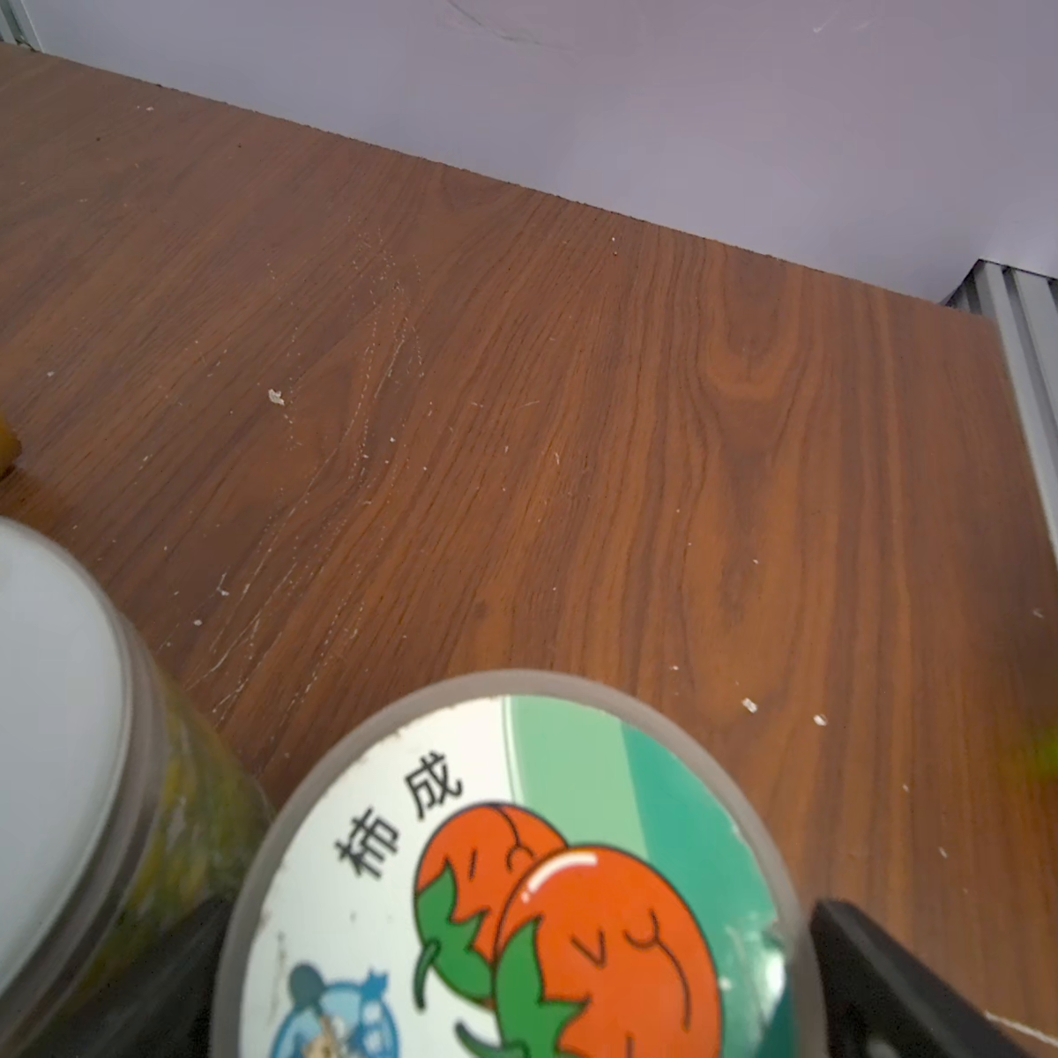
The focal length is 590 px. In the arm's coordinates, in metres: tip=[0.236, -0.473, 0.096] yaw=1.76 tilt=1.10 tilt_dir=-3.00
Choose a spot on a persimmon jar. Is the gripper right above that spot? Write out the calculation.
Persimmon jar: pixel (517, 881)
Where the gripper would land: (521, 911)
Gap right in the picture: about -0.003 m
Gap up in the picture: about 0.000 m
Picture right, in the arm's axes = (cos(yaw), sin(yaw)) = (cos(1.76), sin(1.76)) = (-0.188, 0.982)
Picture up, in the arm's axes = (-sin(yaw), cos(yaw)) = (-0.982, -0.188)
Move = gap right * picture right + gap up * picture up = -0.003 * (-0.188, 0.982) + 0.000 * (-0.982, -0.188) = (0.001, -0.003) m
Target = tip + move = (0.236, -0.473) + (0.001, -0.003) = (0.237, -0.476) m
Distance to move = sqrt(0.001^2 + (-0.003)^2) = 0.003 m
Lined up (within 0.02 m)? 0.003 < 0.02, so yes
